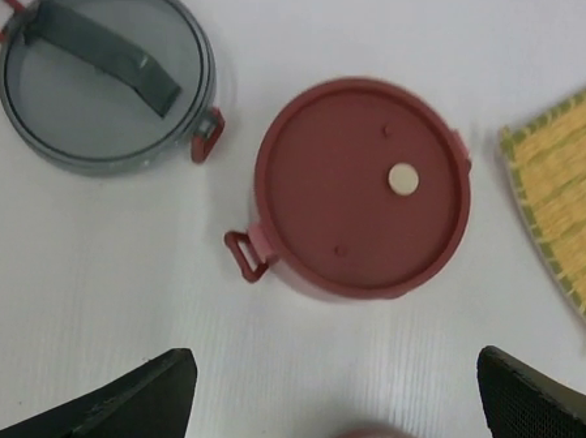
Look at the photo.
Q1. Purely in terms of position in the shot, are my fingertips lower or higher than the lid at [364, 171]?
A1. lower

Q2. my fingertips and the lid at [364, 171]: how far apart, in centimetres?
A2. 21.6

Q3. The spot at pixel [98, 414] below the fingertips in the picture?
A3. yes

